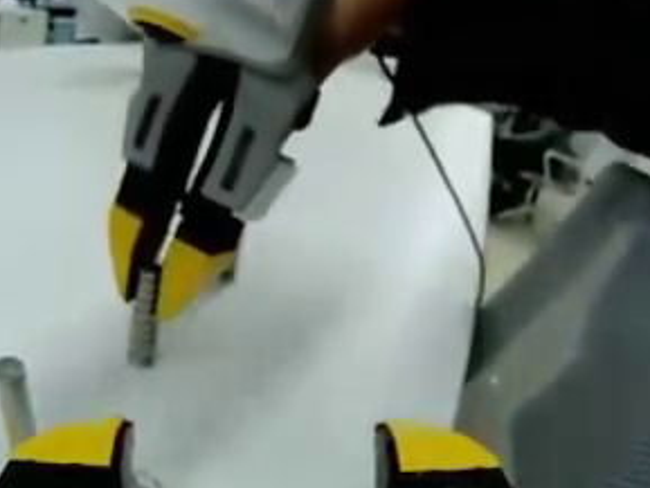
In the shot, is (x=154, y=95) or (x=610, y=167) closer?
(x=154, y=95)

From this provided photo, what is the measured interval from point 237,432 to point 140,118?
0.515 feet

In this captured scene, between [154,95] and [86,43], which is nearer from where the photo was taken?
[154,95]

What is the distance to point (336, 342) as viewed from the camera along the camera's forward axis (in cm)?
30.3

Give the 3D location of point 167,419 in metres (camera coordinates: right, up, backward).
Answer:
(-0.073, -0.086, -0.211)

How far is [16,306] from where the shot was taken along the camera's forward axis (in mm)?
239

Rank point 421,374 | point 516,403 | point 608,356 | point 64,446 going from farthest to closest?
point 421,374 > point 516,403 > point 608,356 > point 64,446

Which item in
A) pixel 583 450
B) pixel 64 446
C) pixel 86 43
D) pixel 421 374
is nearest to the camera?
pixel 64 446

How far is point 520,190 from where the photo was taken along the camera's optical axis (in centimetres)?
304.6

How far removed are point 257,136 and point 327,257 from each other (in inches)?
8.87

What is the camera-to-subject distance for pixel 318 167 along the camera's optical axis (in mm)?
617

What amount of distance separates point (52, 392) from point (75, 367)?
0.022 metres

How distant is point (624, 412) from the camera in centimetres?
17.8

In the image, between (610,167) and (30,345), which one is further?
(610,167)

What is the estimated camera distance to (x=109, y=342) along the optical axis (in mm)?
242

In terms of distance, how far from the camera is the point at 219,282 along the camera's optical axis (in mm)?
327

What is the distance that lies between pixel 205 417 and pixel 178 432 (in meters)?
0.018

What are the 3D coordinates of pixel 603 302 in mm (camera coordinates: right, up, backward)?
(166, -38, -246)

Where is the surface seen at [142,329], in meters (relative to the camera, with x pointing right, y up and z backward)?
(-0.091, -0.045, -0.226)

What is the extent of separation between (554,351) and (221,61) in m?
0.246

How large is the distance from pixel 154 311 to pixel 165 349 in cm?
4.3

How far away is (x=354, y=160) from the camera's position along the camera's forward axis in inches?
27.23

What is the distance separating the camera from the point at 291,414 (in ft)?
0.782
